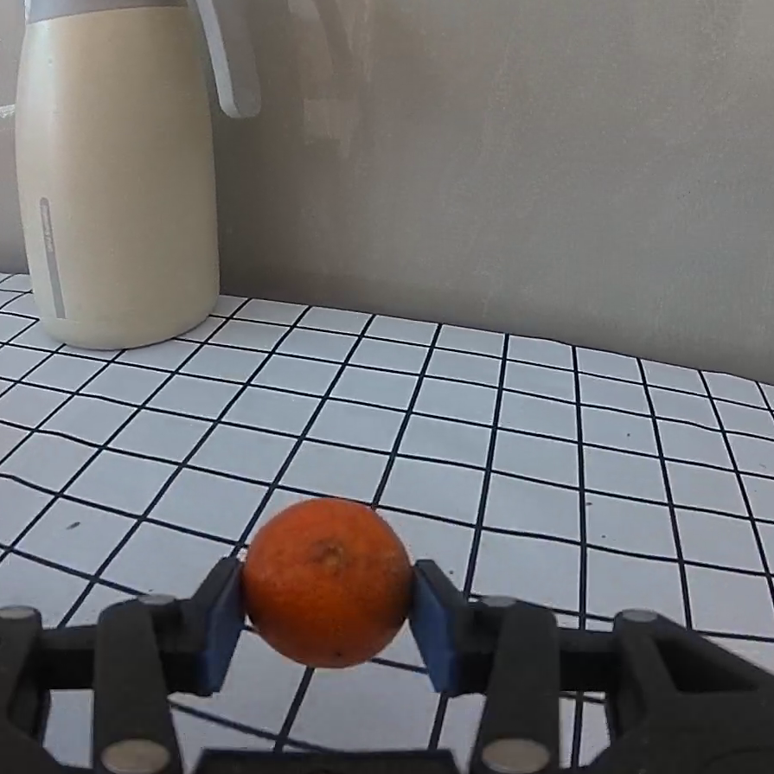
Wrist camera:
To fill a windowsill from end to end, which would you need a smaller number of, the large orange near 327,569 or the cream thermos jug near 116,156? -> the cream thermos jug
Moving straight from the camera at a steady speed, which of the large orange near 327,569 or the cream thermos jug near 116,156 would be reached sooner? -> the large orange
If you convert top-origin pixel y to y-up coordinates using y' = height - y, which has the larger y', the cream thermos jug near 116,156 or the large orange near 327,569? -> the cream thermos jug
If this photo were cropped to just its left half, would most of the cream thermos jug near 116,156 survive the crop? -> yes
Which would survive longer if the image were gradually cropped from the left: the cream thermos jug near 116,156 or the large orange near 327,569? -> the large orange
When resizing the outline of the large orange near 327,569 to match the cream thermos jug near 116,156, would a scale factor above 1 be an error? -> no
